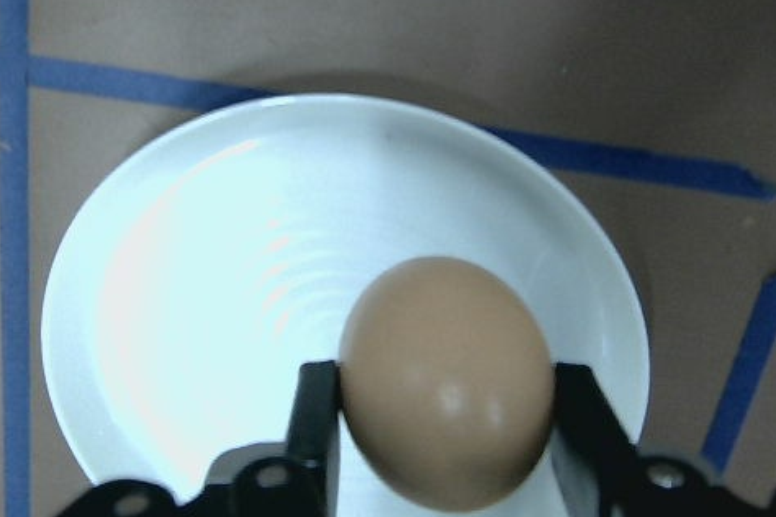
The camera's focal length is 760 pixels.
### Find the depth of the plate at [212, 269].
236 mm

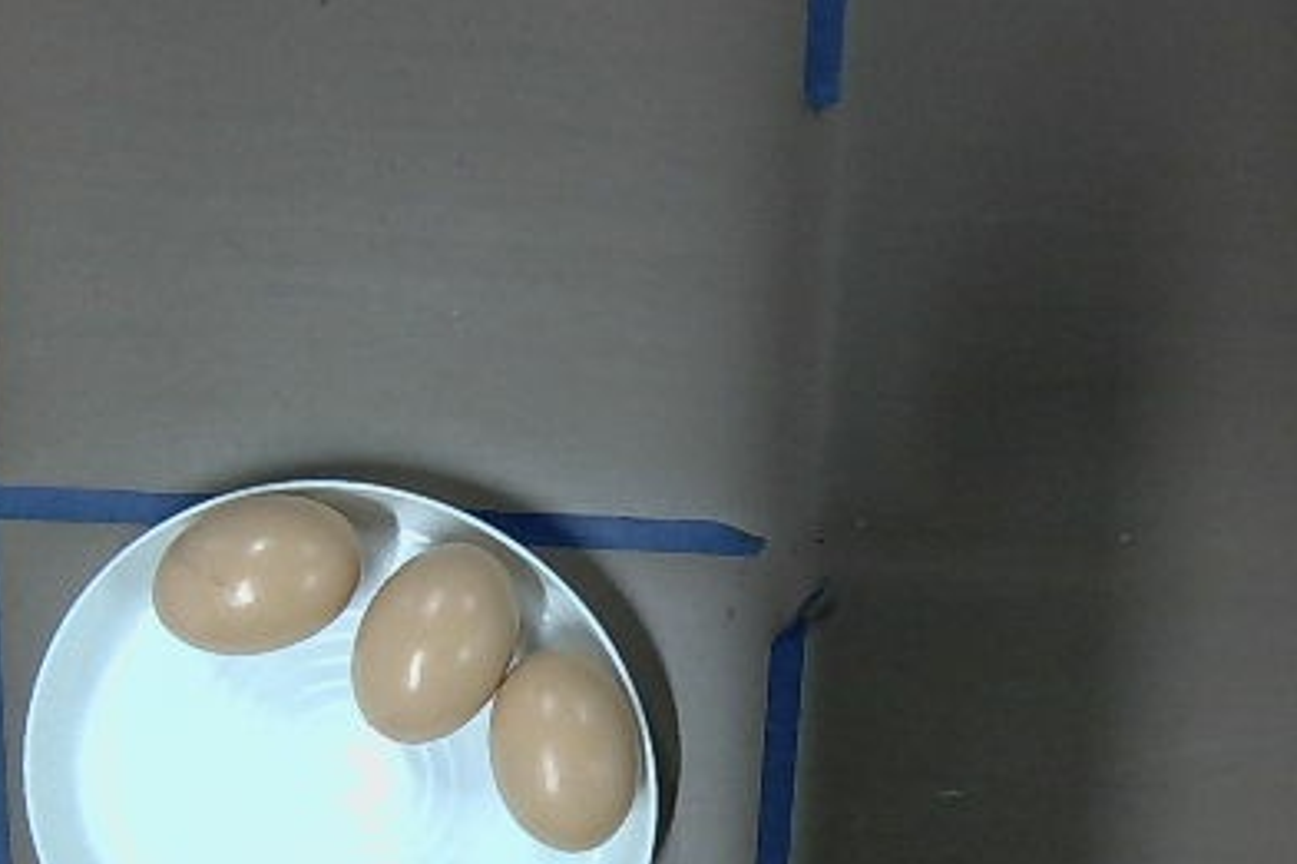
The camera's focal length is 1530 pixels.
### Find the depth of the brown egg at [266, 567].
406 mm

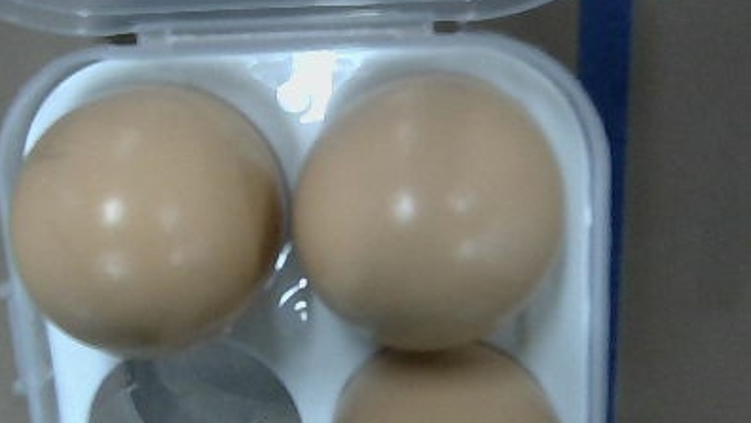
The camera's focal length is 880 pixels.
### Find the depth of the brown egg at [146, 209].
123 mm

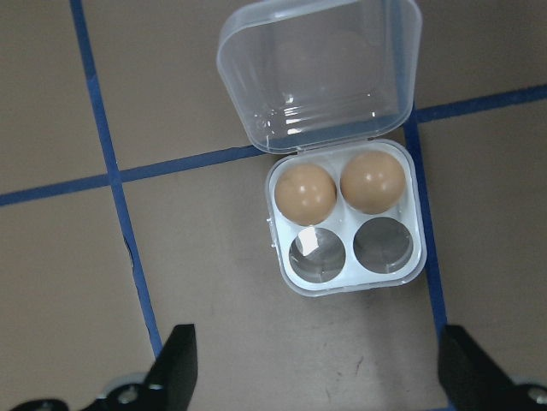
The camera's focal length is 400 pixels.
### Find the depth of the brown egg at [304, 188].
246 mm

